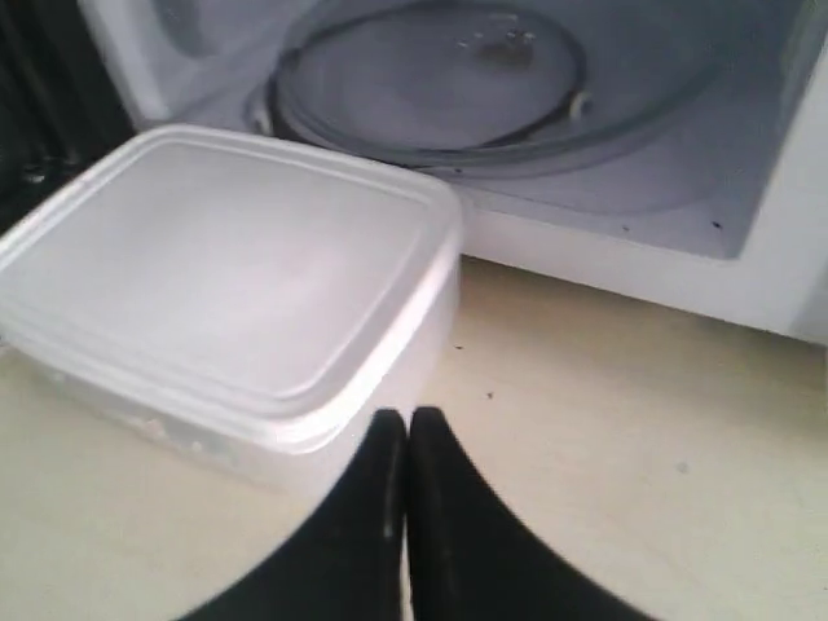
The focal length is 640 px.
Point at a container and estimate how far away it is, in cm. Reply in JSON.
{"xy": [237, 291], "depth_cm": 23.5}
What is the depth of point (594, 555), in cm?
21.7
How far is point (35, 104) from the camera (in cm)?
29.0
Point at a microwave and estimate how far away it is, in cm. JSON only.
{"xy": [630, 148], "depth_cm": 29.3}
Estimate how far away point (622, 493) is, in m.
0.23
